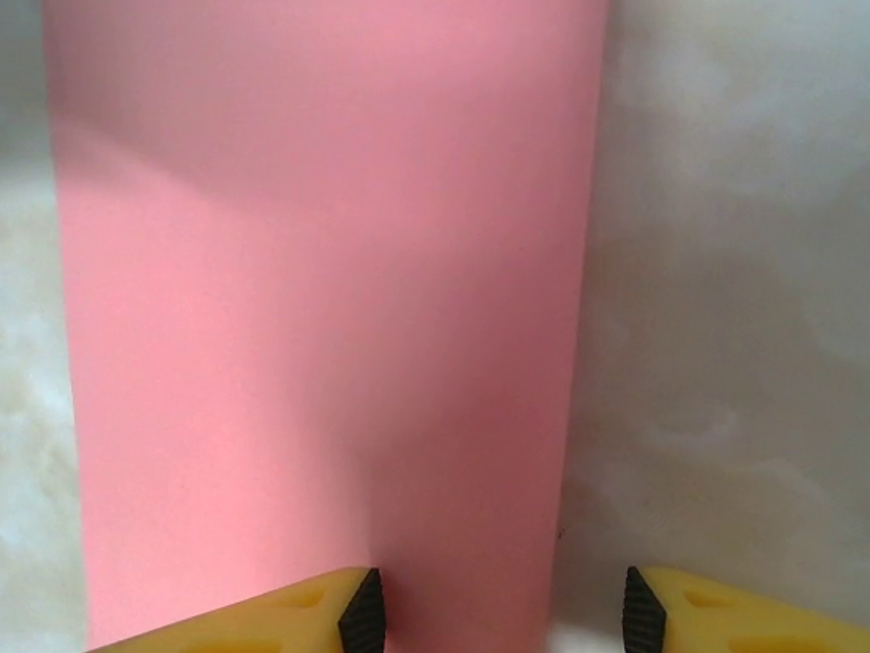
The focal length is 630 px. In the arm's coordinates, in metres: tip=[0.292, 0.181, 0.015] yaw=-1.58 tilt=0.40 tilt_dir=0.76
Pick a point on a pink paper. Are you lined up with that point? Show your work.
Pink paper: pixel (322, 176)
Spot straight below the gripper: (513, 580)
Gap right in the image: about -0.030 m
Gap up in the image: about 0.063 m
Image right, in the arm's axes = (cos(yaw), sin(yaw)) = (cos(-1.58), sin(-1.58)) = (-0.009, -1.000)
Image up, in the arm's axes = (-sin(yaw), cos(yaw)) = (1.000, -0.009)
Move = gap right * image right + gap up * image up = -0.030 * (-0.009, -1.000) + 0.063 * (1.000, -0.009) = (0.063, 0.029) m
Target = tip + move = (0.292, 0.181) + (0.063, 0.029) = (0.355, 0.210) m
Distance to move = sqrt(0.063^2 + 0.029^2) = 0.069 m
Lined up (within 0.02 m)? 0.069 >= 0.02, so no
